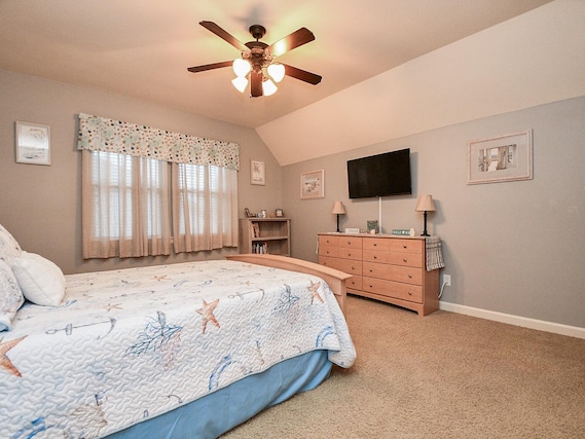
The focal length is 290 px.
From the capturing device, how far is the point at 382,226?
396 cm

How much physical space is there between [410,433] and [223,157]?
4064 millimetres

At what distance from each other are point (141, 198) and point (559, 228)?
456 cm

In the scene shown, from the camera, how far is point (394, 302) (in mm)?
3391

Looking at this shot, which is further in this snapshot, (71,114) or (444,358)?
(71,114)

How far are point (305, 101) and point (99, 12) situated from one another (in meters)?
2.40

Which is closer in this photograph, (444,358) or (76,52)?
(444,358)

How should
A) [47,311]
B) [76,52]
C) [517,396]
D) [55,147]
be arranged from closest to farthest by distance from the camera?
[47,311]
[517,396]
[76,52]
[55,147]

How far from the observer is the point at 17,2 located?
2094 mm

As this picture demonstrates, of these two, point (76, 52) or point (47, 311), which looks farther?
point (76, 52)

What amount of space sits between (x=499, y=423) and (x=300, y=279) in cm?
128

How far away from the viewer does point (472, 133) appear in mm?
3116

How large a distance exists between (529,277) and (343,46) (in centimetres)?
282

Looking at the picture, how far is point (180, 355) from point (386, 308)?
2720 millimetres

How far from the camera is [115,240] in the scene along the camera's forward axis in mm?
3572

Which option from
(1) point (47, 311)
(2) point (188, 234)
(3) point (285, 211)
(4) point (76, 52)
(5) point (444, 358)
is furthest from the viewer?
(3) point (285, 211)

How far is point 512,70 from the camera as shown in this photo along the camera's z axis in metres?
2.57

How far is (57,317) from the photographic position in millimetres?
1210

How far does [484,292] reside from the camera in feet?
9.98

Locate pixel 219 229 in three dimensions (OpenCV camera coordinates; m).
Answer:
(-1.14, 0.16, 4.46)

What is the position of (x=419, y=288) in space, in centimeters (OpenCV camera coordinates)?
(139, 75, 313)

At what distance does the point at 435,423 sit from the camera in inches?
58.6

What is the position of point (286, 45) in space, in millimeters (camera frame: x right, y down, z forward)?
(-45, -1264, 2086)
